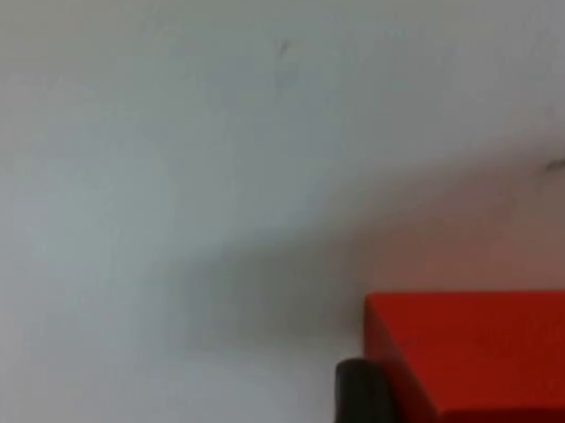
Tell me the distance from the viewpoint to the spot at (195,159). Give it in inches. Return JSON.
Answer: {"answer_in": 4.6}
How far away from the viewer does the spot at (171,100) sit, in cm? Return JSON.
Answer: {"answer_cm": 11.4}
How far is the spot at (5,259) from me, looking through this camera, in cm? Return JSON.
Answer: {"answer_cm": 12.0}
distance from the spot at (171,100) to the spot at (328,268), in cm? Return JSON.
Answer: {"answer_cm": 4.2}
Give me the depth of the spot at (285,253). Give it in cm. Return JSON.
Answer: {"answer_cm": 12.2}
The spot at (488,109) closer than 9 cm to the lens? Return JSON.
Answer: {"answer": false}
